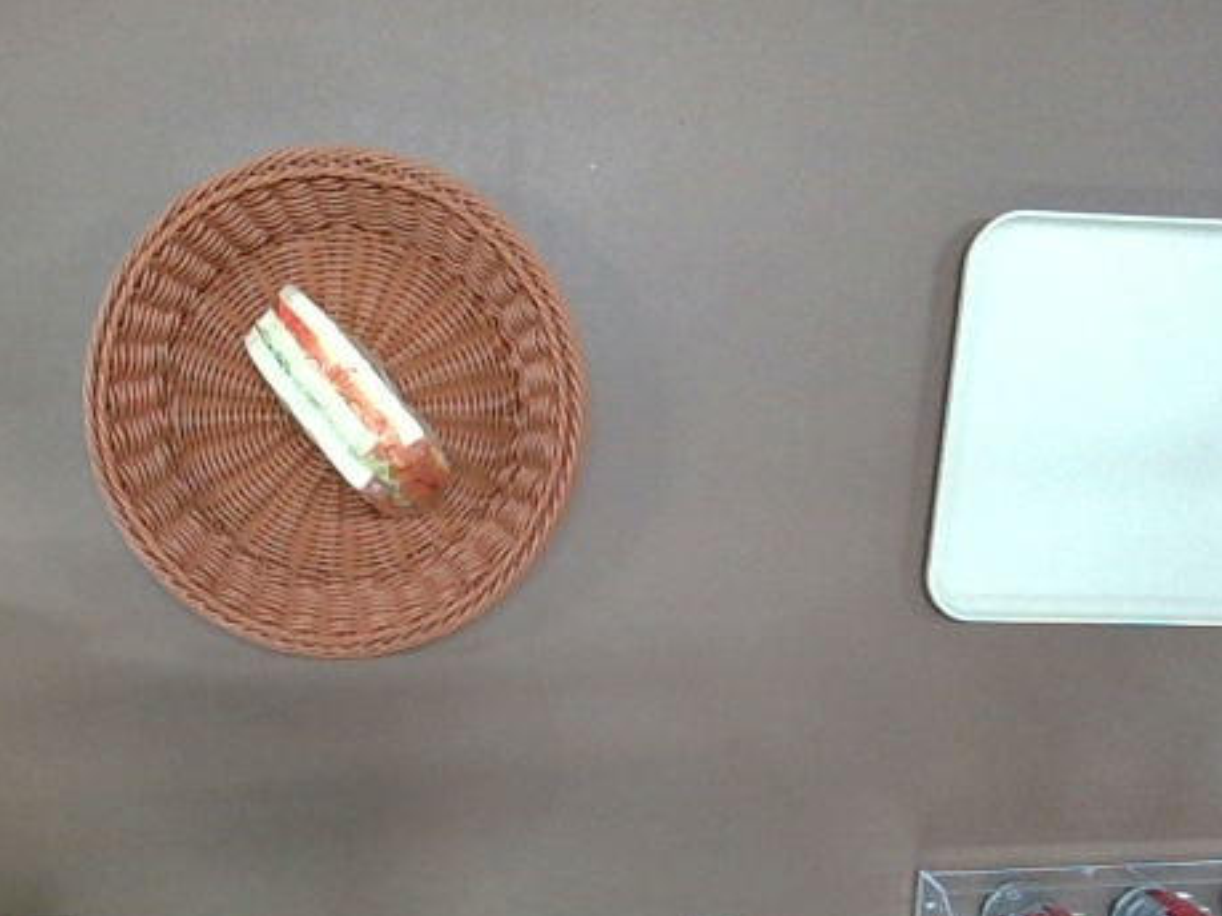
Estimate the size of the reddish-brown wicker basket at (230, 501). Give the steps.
Physical size ≈ 29.2 cm
Edge pixels: (155, 222), (515, 581)
Apparent size = √((515 - 155)² + (581 - 222)²) = 508 px
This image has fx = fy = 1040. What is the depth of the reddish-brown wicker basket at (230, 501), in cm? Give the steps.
Depth = focal length × physical size / apparent size = 1040 × 29.2 / 508 = 59.8 cm
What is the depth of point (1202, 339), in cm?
67.5
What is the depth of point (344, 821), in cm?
71.9
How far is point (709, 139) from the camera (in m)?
0.636
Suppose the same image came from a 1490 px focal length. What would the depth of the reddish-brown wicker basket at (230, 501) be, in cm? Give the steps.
Depth = focal length × physical size / apparent size = 1490 × 29.2 / 508 = 85.6 cm
